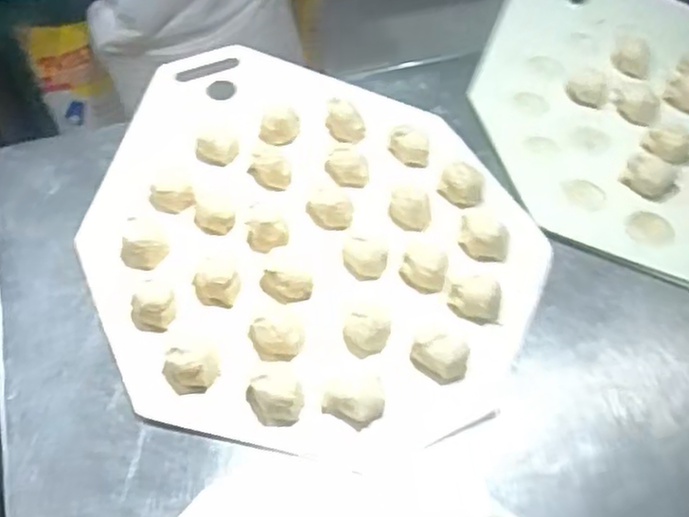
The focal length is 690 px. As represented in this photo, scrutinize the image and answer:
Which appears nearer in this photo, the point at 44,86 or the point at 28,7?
the point at 28,7

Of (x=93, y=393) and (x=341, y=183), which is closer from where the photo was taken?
(x=93, y=393)

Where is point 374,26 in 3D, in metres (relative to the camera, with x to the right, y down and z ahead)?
(0.090, -0.699, 2.077)

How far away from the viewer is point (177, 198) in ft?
2.149

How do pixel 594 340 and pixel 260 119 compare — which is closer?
pixel 594 340

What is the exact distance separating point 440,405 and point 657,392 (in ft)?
0.583

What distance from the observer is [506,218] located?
65.5 centimetres

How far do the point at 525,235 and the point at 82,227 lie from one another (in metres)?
0.423

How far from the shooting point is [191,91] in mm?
765

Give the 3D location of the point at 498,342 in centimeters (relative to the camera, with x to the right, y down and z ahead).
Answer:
(13.3, 7.2, 59.6)

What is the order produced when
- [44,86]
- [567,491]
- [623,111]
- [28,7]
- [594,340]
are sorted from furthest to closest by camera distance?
[44,86], [28,7], [623,111], [594,340], [567,491]

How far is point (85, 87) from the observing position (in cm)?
151.5

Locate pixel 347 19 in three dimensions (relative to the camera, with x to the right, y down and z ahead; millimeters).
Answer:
(10, -713, 2060)

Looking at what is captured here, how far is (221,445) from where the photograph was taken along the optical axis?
0.534m

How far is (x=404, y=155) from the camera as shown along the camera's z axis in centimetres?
69.6

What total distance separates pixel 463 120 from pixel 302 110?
7.11 inches

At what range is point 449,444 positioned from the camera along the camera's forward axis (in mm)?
547

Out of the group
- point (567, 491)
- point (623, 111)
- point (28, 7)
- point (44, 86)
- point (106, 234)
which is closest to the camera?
point (567, 491)

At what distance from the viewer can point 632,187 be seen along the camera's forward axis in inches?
26.42

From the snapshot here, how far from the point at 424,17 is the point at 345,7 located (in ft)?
0.769

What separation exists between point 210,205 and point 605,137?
41.0 centimetres

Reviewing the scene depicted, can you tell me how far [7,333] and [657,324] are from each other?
22.15 inches

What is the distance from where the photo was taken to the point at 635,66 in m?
0.759
